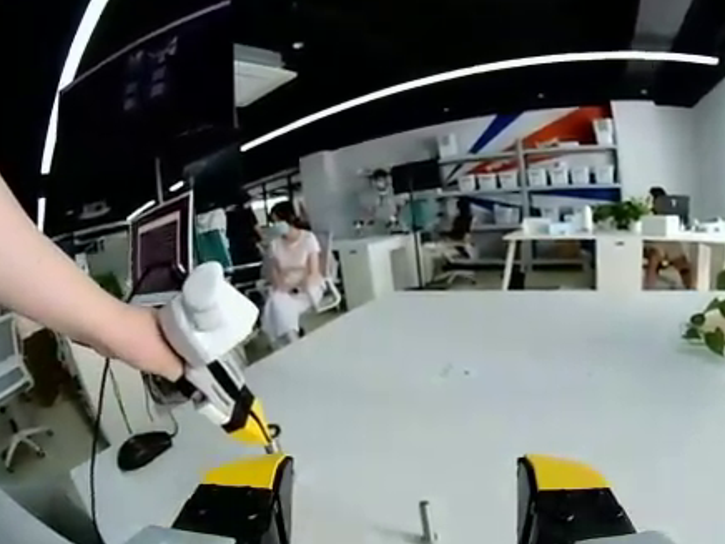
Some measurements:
Determine the distance from pixel <478, 75> to pixel <561, 123>. [feet] 5.0 ft
What is the distance between the camera and pixel <203, 355>? [feet] 0.9 ft
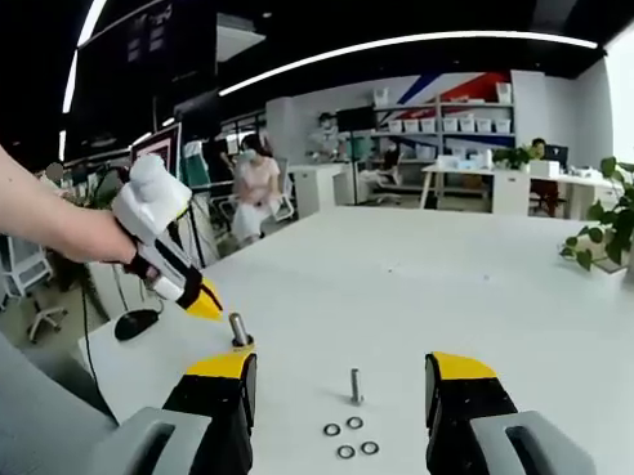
Determine the distance from pixel <365, 408> to pixel <535, 198>. [feet] 13.1 ft
What is the distance between the camera and pixel <522, 103>? [feet] 11.6 ft
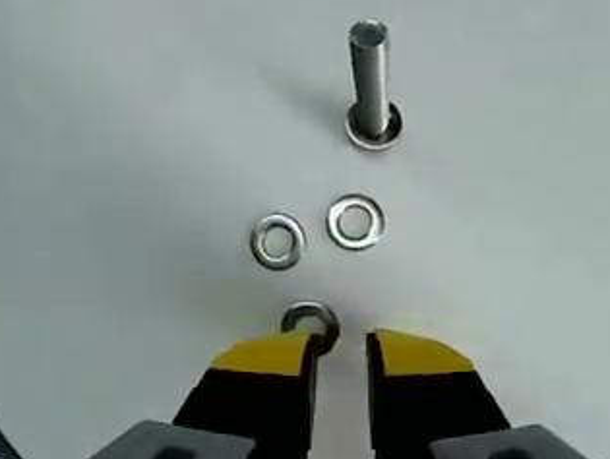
Determine the distance from pixel <35, 82> to pixel <163, 262>. [feet] 0.4 ft
What is the distance between the camera and pixel <177, 287>? [feet] 0.5 ft
